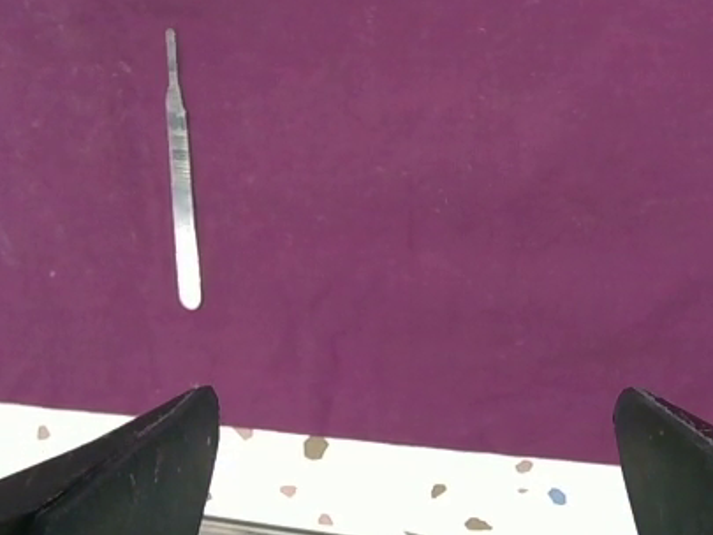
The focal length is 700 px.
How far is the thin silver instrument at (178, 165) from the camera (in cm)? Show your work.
Actual span ≈ 12.4 cm
Endpoints: (167, 31), (191, 308)
Apparent span = √((191 - 167)² + (308 - 31)²) = 278 px
Distance from the camera = focal length × actual span / apparent span = 700 × 12.4 / 278 = 31.2 cm
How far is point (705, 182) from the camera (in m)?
0.261
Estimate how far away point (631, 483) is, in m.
0.139
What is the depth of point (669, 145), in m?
0.260
